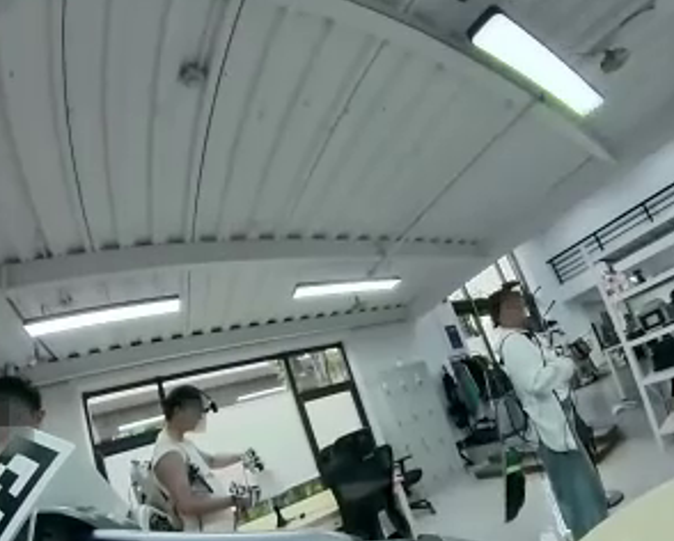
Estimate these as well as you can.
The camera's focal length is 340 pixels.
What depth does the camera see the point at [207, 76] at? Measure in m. About 1.794 m from the camera.
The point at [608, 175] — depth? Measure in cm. The point at [608, 175] sits about 300.4 cm away.
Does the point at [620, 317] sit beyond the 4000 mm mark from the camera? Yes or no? No
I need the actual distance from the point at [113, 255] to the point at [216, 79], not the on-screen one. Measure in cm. About 157.5 cm apart.
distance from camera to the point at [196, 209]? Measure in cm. That's 263.3 cm.
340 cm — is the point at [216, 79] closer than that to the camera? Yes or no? Yes
